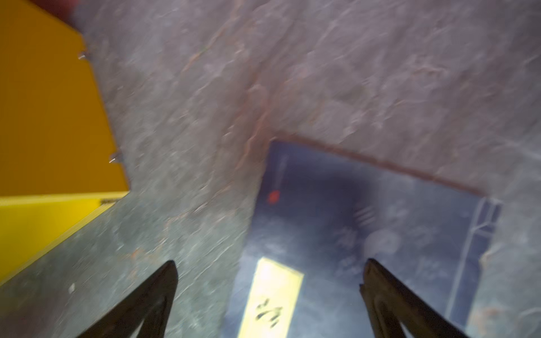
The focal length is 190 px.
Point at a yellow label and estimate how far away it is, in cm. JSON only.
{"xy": [277, 282], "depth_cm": 12.8}
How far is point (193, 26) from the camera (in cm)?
18.1
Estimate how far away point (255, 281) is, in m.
0.132
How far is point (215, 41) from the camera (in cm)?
17.2
